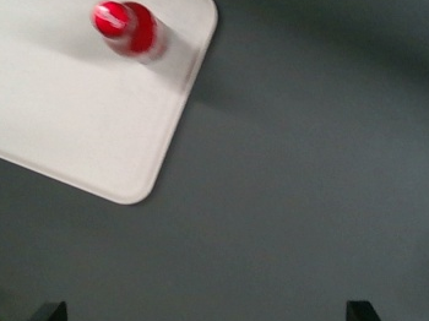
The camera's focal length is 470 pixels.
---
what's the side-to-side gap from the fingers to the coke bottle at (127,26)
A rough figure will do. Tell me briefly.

Just about 8 centimeters to the left.

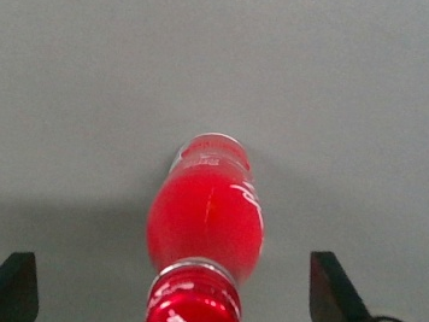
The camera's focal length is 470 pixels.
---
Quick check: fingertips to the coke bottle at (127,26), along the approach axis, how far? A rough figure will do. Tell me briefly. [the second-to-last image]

Approximately 27 centimeters.

